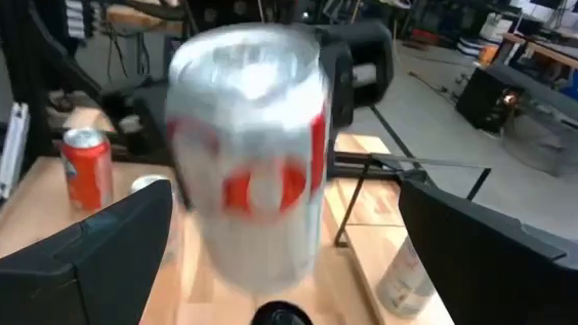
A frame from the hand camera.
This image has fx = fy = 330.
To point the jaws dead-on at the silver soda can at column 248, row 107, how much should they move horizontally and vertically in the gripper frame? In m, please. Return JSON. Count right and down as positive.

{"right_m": -0.016, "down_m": -0.027}

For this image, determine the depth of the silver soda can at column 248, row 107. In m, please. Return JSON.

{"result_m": 0.112}

